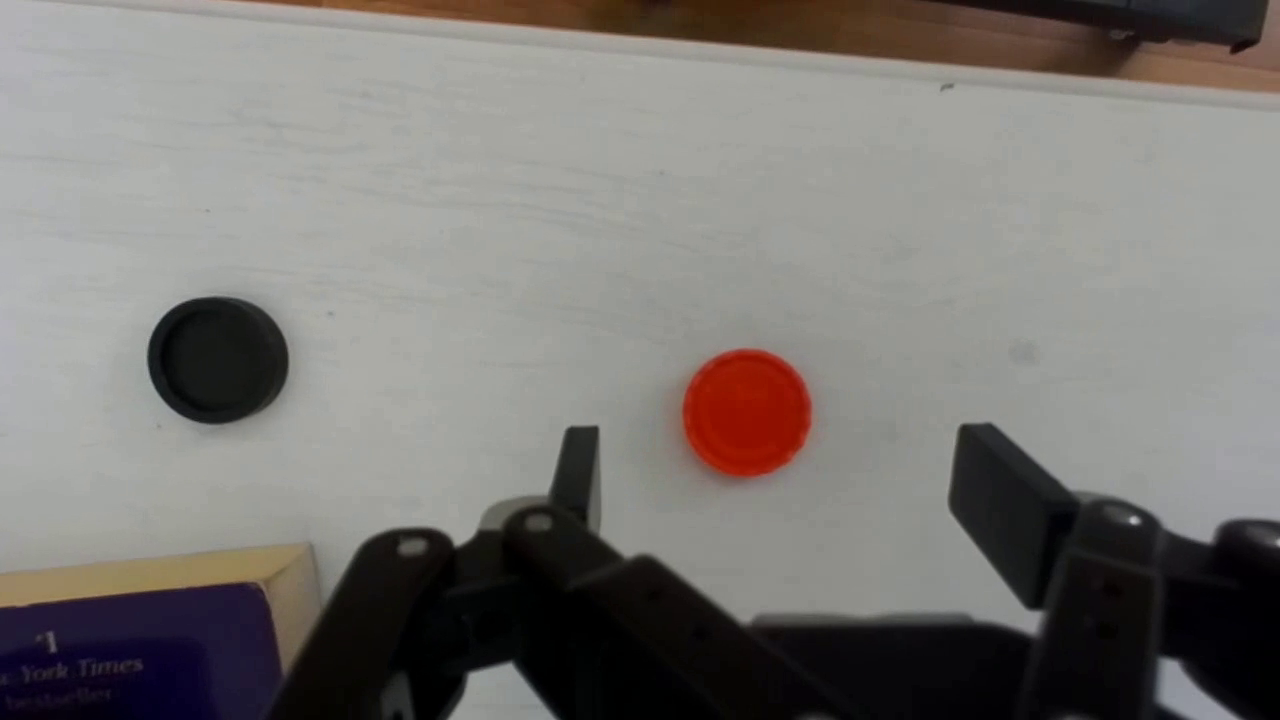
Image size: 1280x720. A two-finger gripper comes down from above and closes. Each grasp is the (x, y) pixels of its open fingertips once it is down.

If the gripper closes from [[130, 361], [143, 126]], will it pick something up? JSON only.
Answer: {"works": false, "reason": "slips"}

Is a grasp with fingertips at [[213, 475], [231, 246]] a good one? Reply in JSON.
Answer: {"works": true}

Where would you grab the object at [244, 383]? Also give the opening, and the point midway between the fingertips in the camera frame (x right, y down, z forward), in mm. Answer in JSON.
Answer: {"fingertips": [[203, 258], [236, 465]], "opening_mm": 53, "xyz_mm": [-108, 0, 186]}

